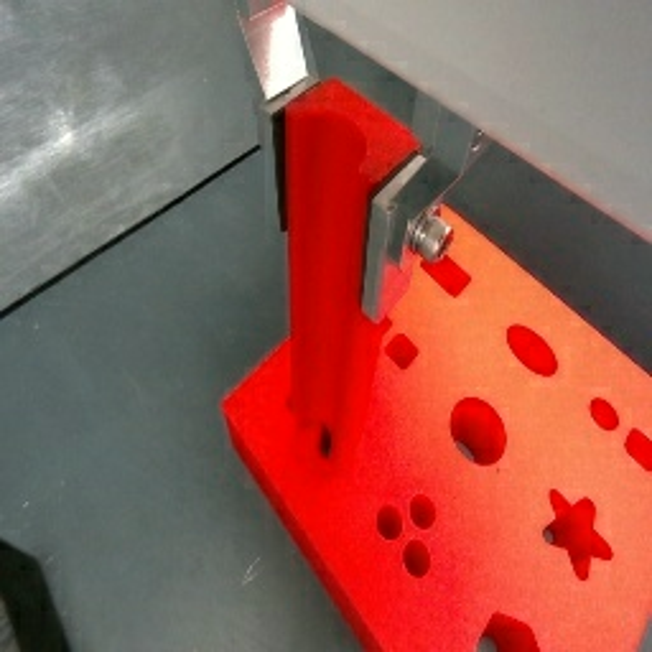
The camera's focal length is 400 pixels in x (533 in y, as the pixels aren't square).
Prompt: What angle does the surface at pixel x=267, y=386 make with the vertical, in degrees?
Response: 89

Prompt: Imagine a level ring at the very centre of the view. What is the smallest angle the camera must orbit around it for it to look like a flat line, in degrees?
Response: 54

